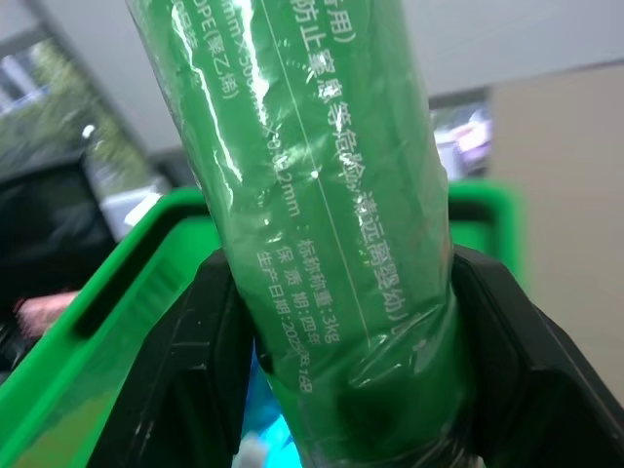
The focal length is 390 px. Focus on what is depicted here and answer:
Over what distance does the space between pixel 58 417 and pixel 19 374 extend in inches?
1.59

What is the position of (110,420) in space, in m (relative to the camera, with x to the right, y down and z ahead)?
(-0.029, 0.027, 0.056)

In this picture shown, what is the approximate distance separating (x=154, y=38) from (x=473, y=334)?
0.07 metres

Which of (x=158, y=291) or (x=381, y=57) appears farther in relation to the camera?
(x=158, y=291)

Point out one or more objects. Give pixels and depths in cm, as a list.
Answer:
- can (331, 196): 5.8 cm

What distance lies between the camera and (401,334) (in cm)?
6.2

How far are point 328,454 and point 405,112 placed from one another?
6.2 centimetres

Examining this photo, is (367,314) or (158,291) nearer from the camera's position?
(367,314)

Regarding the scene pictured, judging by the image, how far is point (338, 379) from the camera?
6.4 cm

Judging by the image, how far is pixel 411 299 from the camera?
6.3cm

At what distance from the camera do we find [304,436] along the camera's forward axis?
72mm

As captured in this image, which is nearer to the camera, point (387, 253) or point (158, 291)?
point (387, 253)

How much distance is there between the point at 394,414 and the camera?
64 millimetres

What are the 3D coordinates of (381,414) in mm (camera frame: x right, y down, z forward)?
(12, 30, 64)

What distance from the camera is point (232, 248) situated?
6.5cm

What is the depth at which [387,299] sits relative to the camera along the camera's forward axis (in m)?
0.06

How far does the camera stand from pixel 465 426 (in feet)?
0.23

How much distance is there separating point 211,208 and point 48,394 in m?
0.29
